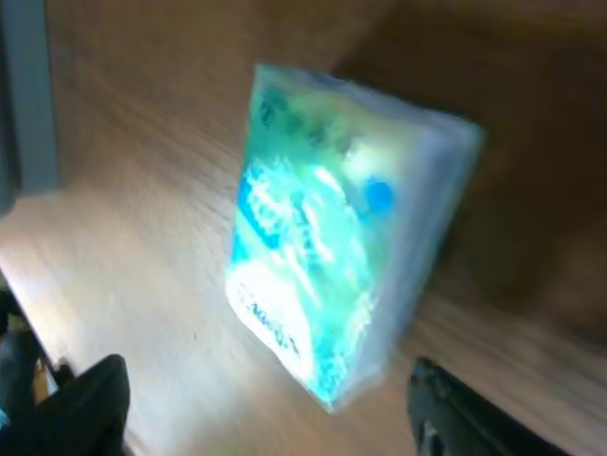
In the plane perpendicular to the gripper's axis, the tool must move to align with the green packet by 19 mm to the right and 50 mm up.
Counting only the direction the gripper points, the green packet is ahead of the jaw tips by 7 mm.
